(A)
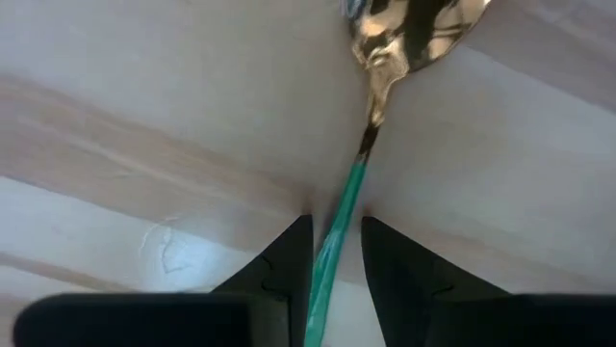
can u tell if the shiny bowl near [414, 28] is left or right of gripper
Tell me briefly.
Right, that's it.

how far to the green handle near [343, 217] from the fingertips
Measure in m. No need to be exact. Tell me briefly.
0.01 metres in a straight line.

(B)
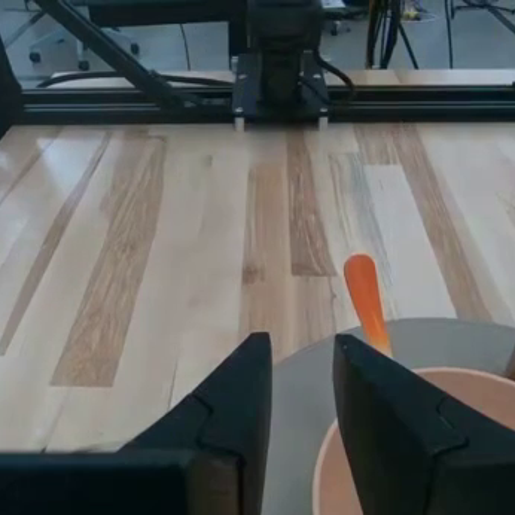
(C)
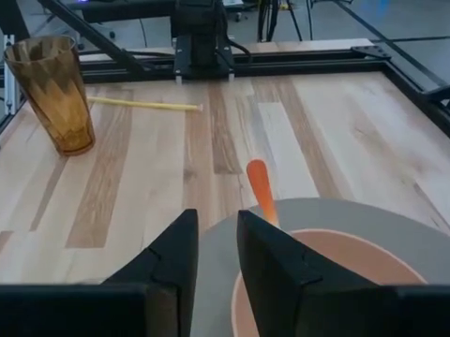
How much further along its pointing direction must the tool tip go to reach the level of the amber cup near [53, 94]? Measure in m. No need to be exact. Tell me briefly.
That'd be 0.31 metres.

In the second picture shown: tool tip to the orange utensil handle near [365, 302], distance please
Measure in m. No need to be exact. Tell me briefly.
The fingertips are 0.15 metres from the orange utensil handle near [365, 302].

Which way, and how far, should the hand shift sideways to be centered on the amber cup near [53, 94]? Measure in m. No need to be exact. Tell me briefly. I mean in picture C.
About 0.19 metres left.

